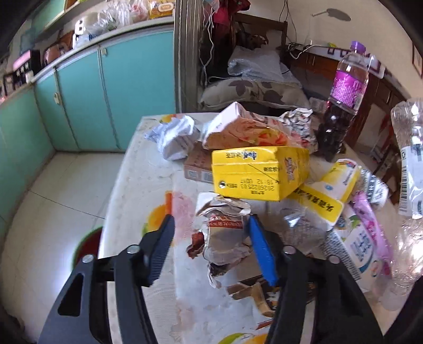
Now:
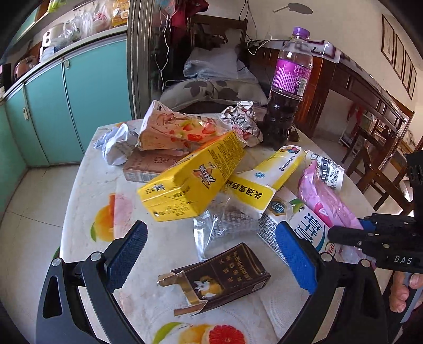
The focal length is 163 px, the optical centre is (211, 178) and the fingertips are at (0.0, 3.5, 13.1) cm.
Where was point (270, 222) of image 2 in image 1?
[332, 236]
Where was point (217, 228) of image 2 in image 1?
[293, 235]
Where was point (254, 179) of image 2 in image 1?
[325, 191]
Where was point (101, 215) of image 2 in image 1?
[155, 216]
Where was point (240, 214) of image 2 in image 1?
[313, 224]
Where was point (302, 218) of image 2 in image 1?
[358, 235]
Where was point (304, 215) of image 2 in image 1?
[359, 232]
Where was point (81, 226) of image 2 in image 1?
[130, 224]
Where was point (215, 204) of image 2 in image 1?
[291, 211]
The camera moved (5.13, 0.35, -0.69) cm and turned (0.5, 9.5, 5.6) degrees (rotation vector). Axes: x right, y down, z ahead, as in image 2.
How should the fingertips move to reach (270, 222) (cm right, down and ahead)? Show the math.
Same point in image 1: (332, 236)
Lens distortion: too large to triangulate
Estimated depth ≈ 14.7 cm
Right of the camera ≈ 5.7 cm
Down from the camera ≈ 4.3 cm
Offset = (right, down, depth) − fingertips = (5.7, 4.3, 14.7) − (0.0, 3.5, 13.1) = (5.7, 0.8, 1.6) cm
Between the fingers? no
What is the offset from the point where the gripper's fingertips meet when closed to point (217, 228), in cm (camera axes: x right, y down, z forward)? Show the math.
Same point in image 1: (293, 235)
Lens distortion: too large to triangulate
Estimated depth ≈ 14.4 cm
Right of the camera ≈ 0.5 cm
Down from the camera ≈ 4.6 cm
Offset = (right, down, depth) − fingertips = (0.5, 4.6, 14.4) − (0.0, 3.5, 13.1) = (0.5, 1.1, 1.3) cm
Between the fingers? maybe
